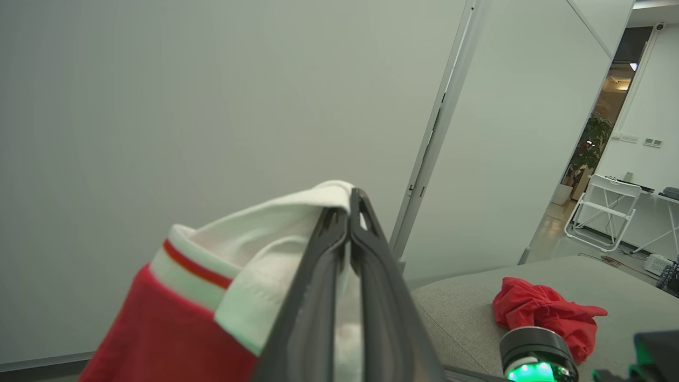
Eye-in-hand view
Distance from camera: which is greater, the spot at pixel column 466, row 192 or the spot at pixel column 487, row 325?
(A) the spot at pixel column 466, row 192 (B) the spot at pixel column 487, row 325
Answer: (A) the spot at pixel column 466, row 192
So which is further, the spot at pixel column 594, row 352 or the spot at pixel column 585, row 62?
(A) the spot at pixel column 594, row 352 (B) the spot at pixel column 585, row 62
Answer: (B) the spot at pixel column 585, row 62
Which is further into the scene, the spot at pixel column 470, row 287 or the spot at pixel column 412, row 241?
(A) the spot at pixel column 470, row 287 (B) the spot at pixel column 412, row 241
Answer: (B) the spot at pixel column 412, row 241
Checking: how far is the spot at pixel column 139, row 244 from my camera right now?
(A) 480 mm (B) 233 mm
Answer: (A) 480 mm
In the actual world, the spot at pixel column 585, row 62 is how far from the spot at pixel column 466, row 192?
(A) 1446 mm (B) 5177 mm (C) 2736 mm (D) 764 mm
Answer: (D) 764 mm
